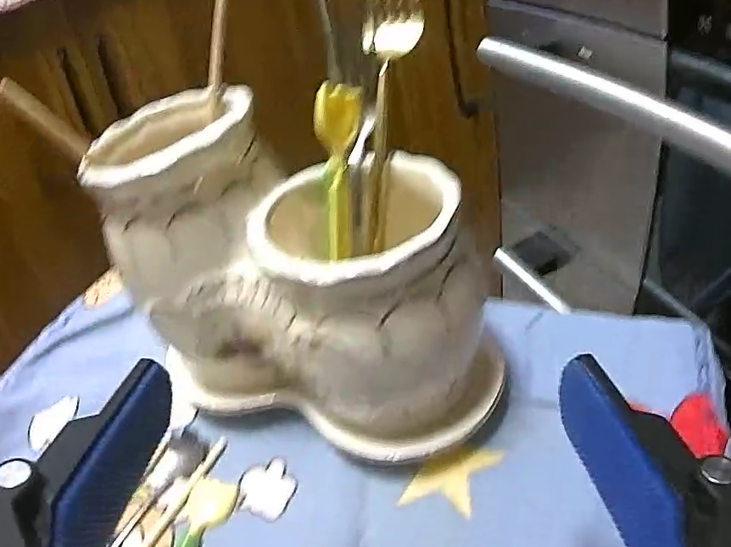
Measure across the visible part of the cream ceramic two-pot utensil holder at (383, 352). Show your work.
Physical size ≈ 12.5 cm
Edge pixels: (285, 181), (366, 458)
Apparent size = √((366 − 285)² + (458 − 181)²) = 289 px
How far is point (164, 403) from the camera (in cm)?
10.6
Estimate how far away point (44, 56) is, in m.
0.684
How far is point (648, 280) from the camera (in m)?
0.366
